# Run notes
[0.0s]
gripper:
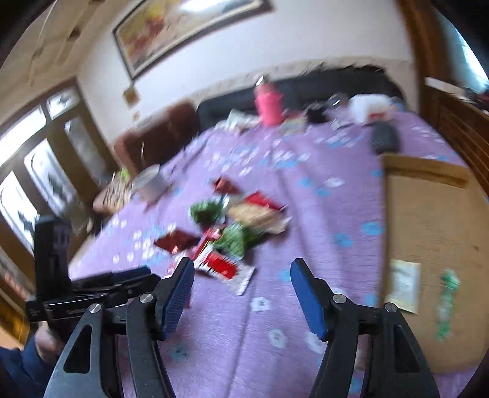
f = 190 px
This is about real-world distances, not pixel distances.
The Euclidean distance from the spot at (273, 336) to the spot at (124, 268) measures 0.287 meters.
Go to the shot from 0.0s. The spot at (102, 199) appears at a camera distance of 2.014 meters.
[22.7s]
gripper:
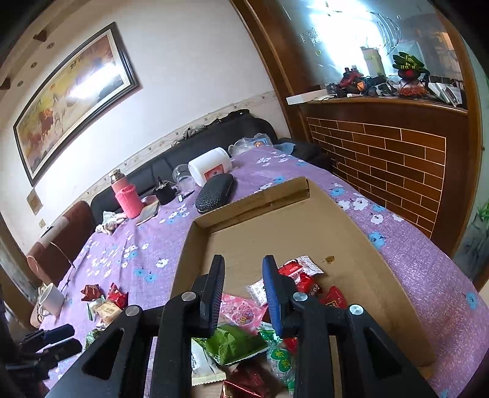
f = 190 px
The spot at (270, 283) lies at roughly 0.091 meters from the camera.
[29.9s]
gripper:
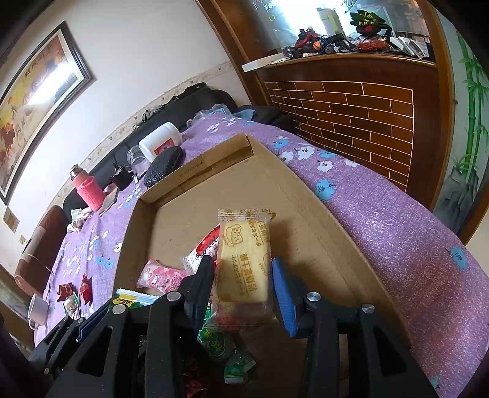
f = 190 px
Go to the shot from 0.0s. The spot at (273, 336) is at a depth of 0.148 meters.
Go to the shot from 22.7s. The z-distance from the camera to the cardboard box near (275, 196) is 0.303 meters.
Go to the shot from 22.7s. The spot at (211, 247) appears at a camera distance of 0.295 meters.
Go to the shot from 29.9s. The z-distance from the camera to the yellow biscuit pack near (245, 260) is 0.118 meters.
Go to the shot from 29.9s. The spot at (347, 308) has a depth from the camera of 0.069 meters.
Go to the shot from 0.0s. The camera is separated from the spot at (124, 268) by 0.291 meters.
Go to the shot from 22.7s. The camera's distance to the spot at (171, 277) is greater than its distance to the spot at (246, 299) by 0.101 meters.
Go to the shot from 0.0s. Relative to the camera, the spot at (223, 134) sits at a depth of 0.692 meters.
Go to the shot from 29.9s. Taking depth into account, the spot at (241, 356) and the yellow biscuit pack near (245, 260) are 0.068 meters apart.
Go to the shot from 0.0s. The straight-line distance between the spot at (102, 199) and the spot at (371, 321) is 2.754 meters.
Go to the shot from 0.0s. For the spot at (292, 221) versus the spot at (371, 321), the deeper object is the spot at (292, 221).
